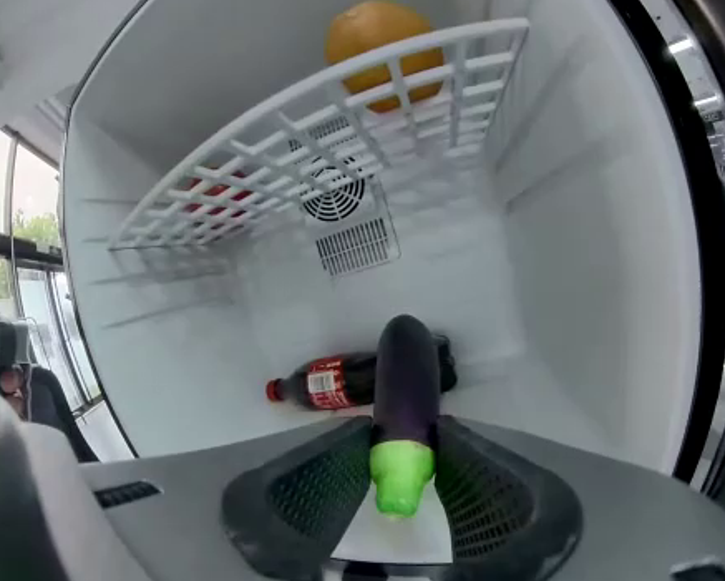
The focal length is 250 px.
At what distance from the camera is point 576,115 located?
0.233 ft

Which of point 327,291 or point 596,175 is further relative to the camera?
point 327,291

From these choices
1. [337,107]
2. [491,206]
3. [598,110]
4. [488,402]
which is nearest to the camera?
[598,110]

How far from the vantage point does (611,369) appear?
3.47 inches

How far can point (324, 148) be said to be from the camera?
173 millimetres

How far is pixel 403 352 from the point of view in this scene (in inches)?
4.62

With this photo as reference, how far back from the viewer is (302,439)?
0.084 m

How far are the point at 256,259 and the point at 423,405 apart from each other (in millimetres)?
302

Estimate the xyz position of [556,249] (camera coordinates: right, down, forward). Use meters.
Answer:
(0.123, -0.027, 0.130)

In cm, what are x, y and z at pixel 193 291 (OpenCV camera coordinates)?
(-19.9, 0.1, 27.5)

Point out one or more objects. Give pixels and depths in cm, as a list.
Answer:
- cola bottle [326,384]: 26.6 cm
- shelf [420,83]: 11.5 cm
- eggplant [407,374]: 11.1 cm
- fridge [601,283]: 8.9 cm

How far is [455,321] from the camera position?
26.6 cm

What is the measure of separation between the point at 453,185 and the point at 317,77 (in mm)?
184

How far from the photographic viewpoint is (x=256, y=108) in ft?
0.386

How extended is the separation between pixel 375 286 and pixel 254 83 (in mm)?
278

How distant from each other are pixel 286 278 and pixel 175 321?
0.140 metres

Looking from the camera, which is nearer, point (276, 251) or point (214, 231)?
point (214, 231)

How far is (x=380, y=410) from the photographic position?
107mm
